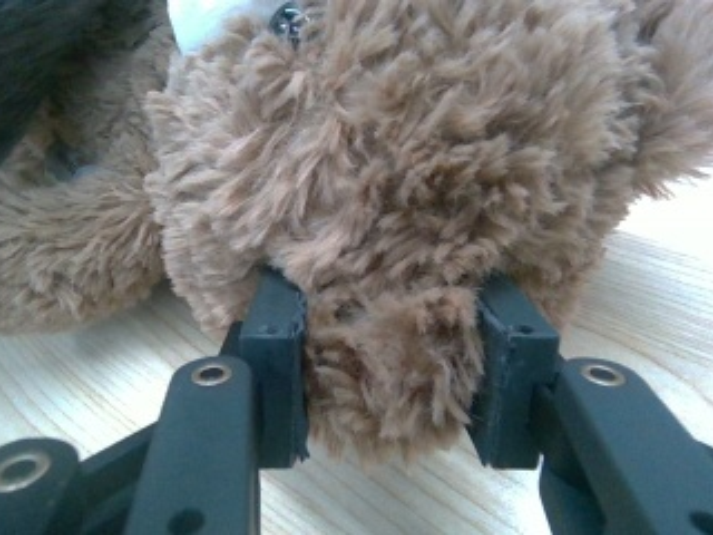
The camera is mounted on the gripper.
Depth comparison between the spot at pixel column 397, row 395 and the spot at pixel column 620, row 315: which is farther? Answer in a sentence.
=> My answer is the spot at pixel column 620, row 315.
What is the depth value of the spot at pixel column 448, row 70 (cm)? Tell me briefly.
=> 7.8cm.
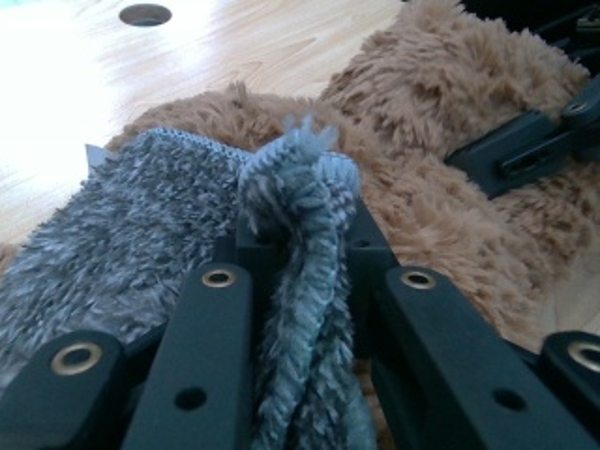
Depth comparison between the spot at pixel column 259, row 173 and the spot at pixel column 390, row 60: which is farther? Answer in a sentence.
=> My answer is the spot at pixel column 390, row 60.
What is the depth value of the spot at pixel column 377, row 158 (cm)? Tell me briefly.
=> 16.5cm.
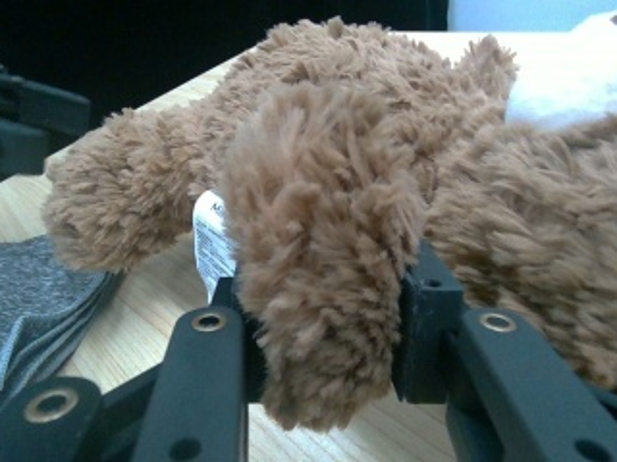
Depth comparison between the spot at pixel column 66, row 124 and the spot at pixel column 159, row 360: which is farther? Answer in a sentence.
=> My answer is the spot at pixel column 66, row 124.
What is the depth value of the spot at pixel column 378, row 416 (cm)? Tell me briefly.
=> 16.0cm.
